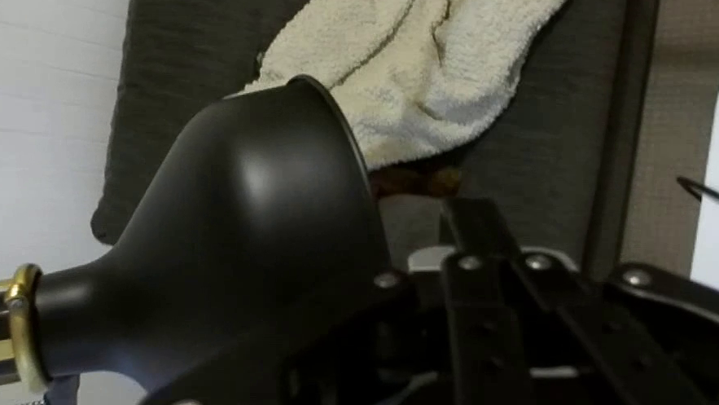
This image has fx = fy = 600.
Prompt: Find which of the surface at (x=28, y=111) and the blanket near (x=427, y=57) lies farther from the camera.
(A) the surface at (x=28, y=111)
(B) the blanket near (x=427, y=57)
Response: A

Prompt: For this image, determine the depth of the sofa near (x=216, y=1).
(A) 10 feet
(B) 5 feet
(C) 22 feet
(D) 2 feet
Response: B

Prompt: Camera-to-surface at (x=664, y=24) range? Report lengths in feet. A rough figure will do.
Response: 5 feet

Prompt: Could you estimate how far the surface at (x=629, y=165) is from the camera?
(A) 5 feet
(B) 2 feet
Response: A

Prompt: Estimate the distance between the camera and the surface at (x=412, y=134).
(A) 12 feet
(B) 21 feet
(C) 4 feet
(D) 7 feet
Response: C

